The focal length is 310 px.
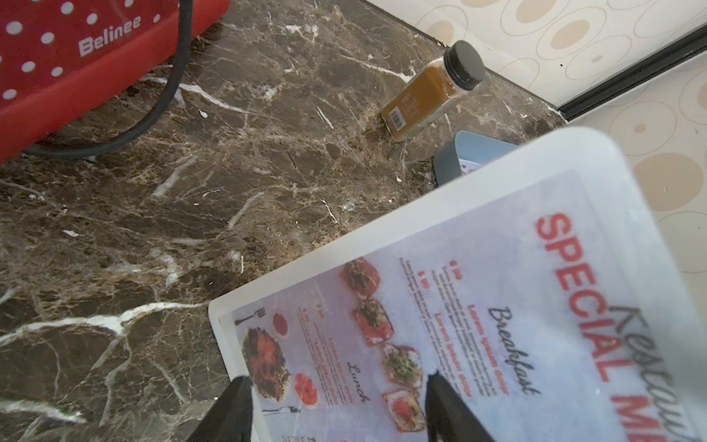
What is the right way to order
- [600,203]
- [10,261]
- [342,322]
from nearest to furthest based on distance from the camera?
[600,203] < [342,322] < [10,261]

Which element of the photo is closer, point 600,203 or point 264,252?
point 600,203

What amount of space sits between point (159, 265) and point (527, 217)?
8.25 inches

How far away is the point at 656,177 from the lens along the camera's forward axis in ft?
2.11

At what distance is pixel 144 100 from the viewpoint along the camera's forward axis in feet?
0.73

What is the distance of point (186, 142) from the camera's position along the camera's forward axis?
23.2 centimetres

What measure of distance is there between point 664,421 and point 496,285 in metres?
0.05

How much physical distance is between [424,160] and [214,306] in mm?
287

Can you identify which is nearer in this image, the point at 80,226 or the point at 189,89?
the point at 80,226

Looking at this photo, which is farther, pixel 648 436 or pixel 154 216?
pixel 154 216

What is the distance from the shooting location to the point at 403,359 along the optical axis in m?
0.12

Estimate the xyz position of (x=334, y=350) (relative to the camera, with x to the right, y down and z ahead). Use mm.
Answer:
(-8, 51, 134)

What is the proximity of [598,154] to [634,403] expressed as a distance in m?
0.07

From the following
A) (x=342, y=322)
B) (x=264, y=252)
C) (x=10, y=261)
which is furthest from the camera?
(x=264, y=252)

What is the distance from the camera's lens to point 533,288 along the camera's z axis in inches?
3.65

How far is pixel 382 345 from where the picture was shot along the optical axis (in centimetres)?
11.9

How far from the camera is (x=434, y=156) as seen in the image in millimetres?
400

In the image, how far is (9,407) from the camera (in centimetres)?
14.6

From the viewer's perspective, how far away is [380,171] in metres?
0.34

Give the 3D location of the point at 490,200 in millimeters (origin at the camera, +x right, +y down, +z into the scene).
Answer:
(41, -6, 97)

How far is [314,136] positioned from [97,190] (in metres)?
0.18

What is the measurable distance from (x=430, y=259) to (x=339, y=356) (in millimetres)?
58

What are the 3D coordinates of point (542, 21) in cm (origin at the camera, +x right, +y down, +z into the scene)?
(31.9, -31.8, 54.4)
